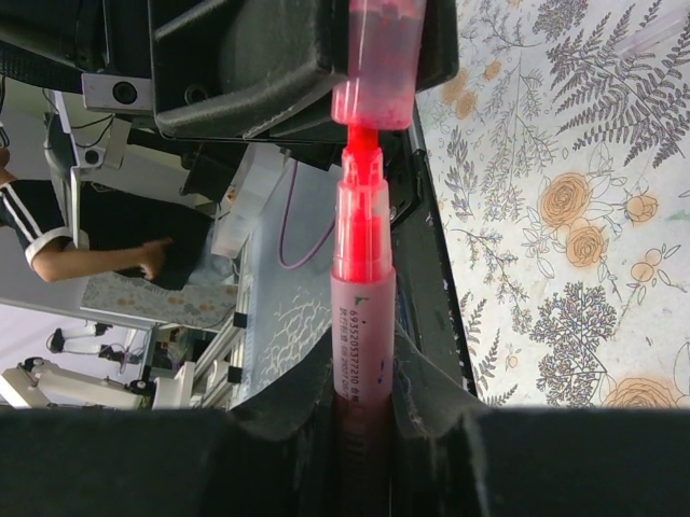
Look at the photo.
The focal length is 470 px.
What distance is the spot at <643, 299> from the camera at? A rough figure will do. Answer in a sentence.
Seen from the camera, the spot at <643, 299> lies at a depth of 25 cm.
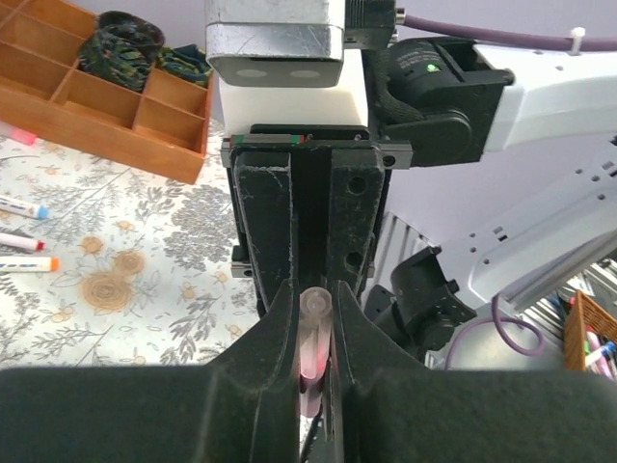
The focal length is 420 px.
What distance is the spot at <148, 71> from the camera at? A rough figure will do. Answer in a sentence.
Seen from the camera, the spot at <148, 71> lies at a depth of 58 cm.
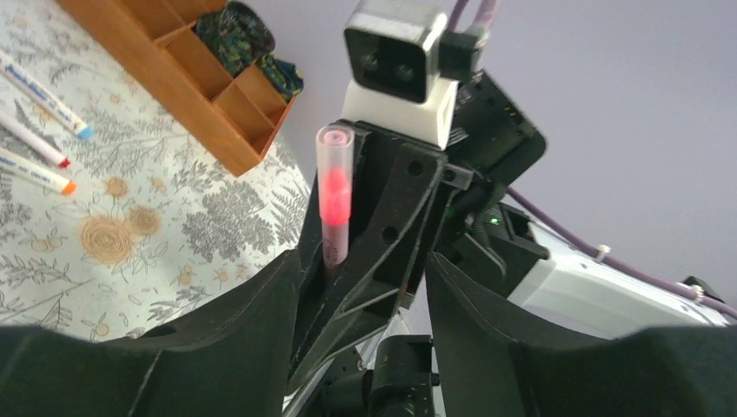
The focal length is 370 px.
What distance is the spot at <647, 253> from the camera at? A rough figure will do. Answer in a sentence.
Seen from the camera, the spot at <647, 253> lies at a depth of 60 cm.
